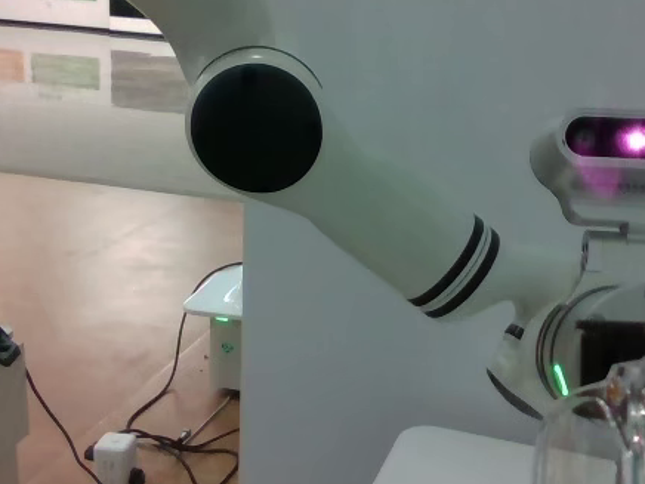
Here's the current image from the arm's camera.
Operator: Which would the camera see as farther away: the point at (154,375) or the point at (53,56)?
(A) the point at (53,56) (B) the point at (154,375)
Robot: (A) the point at (53,56)
Operator: Which is at less depth: the point at (5,348) or the point at (139,284)?
(A) the point at (5,348) (B) the point at (139,284)
Robot: (A) the point at (5,348)
Operator: In this image, is the point at (99,375) over 1 meter away from the camera?
(A) No (B) Yes
Robot: (B) Yes
Operator: What distance separates the point at (0,344) from the camera?
(A) 0.40 meters (B) 0.22 meters (C) 1.35 meters (D) 0.73 meters
Robot: (C) 1.35 meters
Operator: Estimate depth: the point at (36,314).
(A) 2.44 meters (B) 1.59 meters (C) 5.76 meters (D) 3.74 meters
Robot: (A) 2.44 meters
